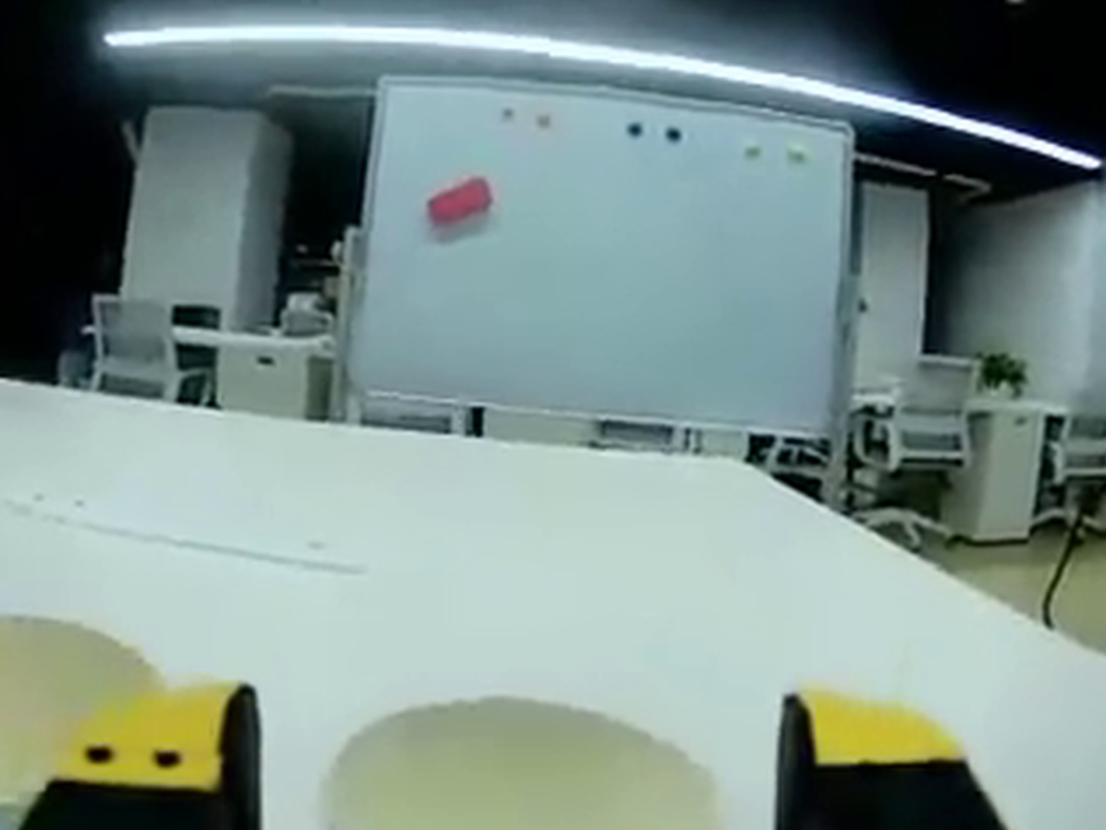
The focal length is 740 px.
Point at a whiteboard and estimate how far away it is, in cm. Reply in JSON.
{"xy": [652, 271], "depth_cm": 127.4}
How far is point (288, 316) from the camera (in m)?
5.45
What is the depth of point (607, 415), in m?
1.27
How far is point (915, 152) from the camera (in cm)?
482.9
